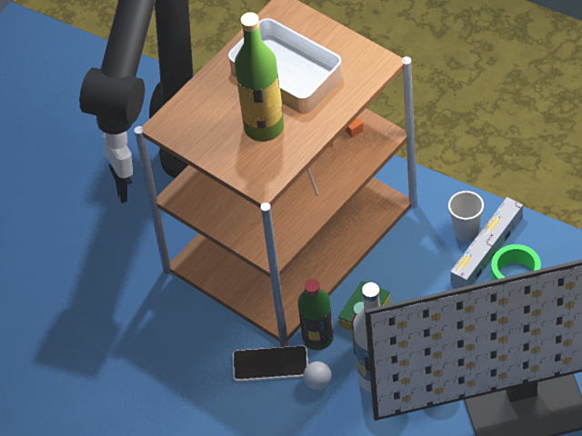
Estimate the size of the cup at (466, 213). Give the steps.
Physical span ≈ 10.3 cm
Opposite edges: (466, 191), (466, 241)
Span in pixels = 241 − 191 = 50 px
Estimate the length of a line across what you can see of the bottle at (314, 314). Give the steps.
Physical span ≈ 6.2 cm
Opposite edges: (299, 316), (330, 312)
Span in pixels = √((330 − 299)² + (316 − 312)²) = 31 px
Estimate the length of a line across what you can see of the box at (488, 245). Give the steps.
Physical span ≈ 4.8 cm
Opposite edges: (477, 237), (496, 251)
Span in pixels = √((496 − 477)² + (251 − 237)²) = 24 px
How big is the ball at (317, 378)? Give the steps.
Physical span ≈ 5.3 cm
Opposite edges: (317, 361), (317, 389)
Span in pixels = 389 − 361 = 28 px
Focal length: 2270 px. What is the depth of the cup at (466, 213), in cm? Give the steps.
Depth = focal length × physical span ÷ span in pixels = 2270 × 10.3 ÷ 50 = 467.6 cm
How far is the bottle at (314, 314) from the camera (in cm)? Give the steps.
Depth = focal length × physical span ÷ span in pixels = 2270 × 6.2 ÷ 31 = 454.0 cm
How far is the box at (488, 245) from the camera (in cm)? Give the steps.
Depth = focal length × physical span ÷ span in pixels = 2270 × 4.8 ÷ 24 = 454.0 cm
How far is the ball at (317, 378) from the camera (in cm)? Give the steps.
Depth = focal length × physical span ÷ span in pixels = 2270 × 5.3 ÷ 28 = 429.7 cm
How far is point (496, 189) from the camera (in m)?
5.86
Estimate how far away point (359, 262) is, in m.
4.60
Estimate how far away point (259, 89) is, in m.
4.10
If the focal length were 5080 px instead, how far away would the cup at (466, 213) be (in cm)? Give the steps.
Depth = focal length × physical span ÷ span in pixels = 5080 × 10.3 ÷ 50 = 1046.5 cm
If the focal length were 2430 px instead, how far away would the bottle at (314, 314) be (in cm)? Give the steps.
Depth = focal length × physical span ÷ span in pixels = 2430 × 6.2 ÷ 31 = 486.0 cm
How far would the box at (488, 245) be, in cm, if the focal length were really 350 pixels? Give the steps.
Depth = focal length × physical span ÷ span in pixels = 350 × 4.8 ÷ 24 = 70.0 cm
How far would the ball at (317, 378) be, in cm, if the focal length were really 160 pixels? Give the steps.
Depth = focal length × physical span ÷ span in pixels = 160 × 5.3 ÷ 28 = 30.3 cm
